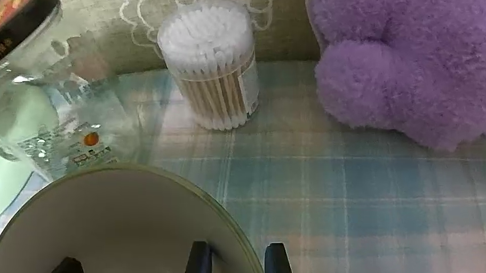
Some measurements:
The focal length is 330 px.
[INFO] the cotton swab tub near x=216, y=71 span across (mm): 52
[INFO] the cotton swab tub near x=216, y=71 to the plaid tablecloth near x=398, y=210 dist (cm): 13.6
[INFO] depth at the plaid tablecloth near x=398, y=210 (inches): 7.1
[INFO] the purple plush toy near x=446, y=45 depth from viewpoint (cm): 14.9
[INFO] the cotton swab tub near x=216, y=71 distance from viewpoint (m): 0.182
